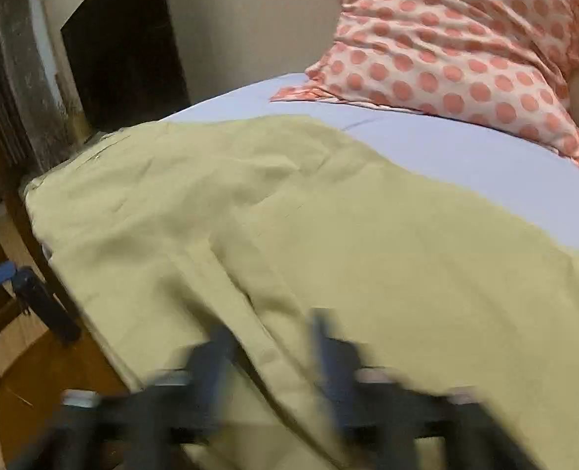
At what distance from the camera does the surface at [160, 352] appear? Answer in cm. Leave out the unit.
12.6
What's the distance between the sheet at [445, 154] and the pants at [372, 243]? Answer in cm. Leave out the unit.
17.0
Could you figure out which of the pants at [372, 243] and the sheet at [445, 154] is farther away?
sheet
